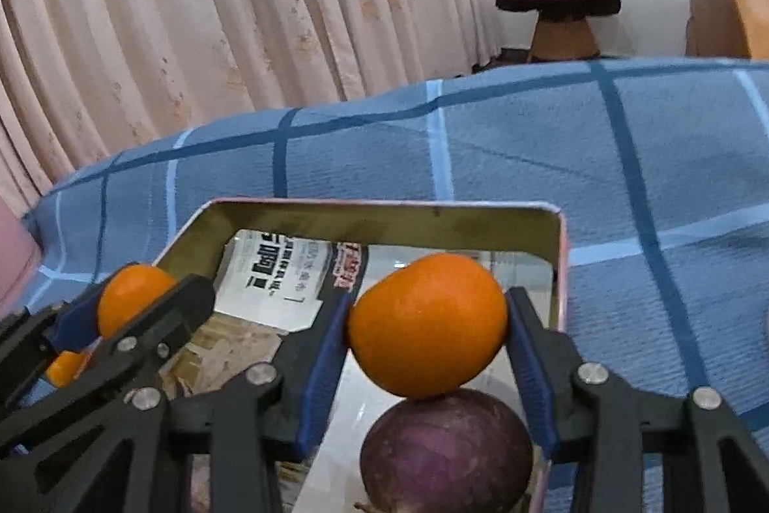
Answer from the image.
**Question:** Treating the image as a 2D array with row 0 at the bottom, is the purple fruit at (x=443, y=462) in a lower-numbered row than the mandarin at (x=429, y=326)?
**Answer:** Yes.

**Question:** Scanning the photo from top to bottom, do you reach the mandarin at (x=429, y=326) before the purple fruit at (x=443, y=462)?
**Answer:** Yes.

